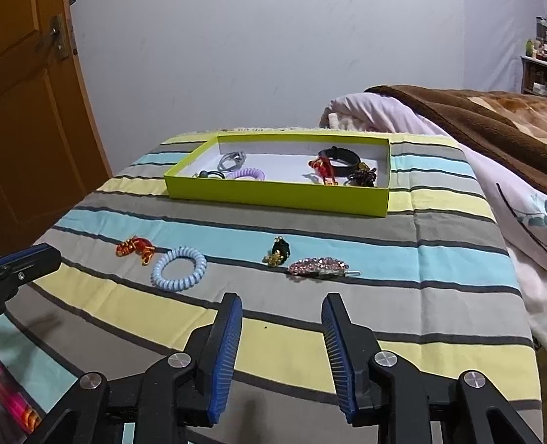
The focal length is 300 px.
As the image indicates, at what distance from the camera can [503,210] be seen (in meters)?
0.38

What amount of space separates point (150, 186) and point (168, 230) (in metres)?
0.14

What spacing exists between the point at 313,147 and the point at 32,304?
436 mm

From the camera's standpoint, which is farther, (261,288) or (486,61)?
(486,61)

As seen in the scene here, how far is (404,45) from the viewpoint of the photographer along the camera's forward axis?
1325 mm

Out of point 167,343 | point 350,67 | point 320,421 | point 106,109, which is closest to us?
point 320,421

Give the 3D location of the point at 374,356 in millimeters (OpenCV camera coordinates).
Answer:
(29, 38, 76)

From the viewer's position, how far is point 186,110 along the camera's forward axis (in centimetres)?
133.6

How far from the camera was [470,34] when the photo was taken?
1.31 metres

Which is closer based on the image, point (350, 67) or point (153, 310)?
point (153, 310)

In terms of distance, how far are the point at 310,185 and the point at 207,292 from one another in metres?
0.15

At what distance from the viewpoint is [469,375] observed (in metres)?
0.06

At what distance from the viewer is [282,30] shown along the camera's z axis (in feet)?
3.96

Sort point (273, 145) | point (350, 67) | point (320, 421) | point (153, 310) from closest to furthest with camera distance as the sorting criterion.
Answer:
point (320, 421), point (153, 310), point (273, 145), point (350, 67)

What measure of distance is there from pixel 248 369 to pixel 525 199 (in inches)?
18.45

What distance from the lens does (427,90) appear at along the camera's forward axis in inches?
27.12

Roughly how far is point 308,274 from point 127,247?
0.20 m

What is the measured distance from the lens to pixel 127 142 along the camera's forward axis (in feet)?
4.45

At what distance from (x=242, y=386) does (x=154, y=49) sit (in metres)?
1.42

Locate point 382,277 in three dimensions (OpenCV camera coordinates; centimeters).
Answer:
(9.0, 4.6, 23.6)

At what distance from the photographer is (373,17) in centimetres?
122.3

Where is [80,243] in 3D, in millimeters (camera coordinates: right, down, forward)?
(-251, 27, 333)

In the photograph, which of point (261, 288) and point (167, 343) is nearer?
point (167, 343)
